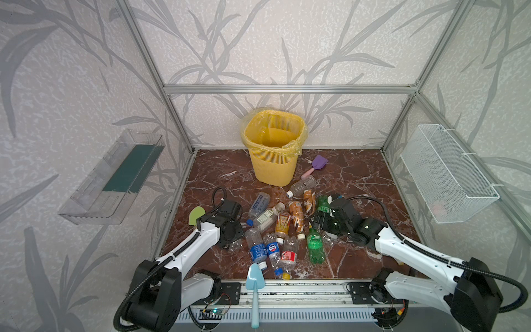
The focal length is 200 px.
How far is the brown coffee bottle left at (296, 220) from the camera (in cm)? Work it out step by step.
Edges: (295, 200), (298, 239)
Real size ≈ 16.4 cm
Size in the image = sqrt((298 - 295)^2 + (239 - 200)^2) = 39 px
Distance from the camera = focal length * real size / size in the image = 200 * 16.4 / 39 = 84.1 cm
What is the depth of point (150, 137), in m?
0.89
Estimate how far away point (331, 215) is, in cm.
74.3
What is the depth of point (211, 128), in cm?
117.2
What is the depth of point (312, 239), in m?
0.83
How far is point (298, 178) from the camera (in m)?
1.10
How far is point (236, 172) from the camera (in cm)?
112.6
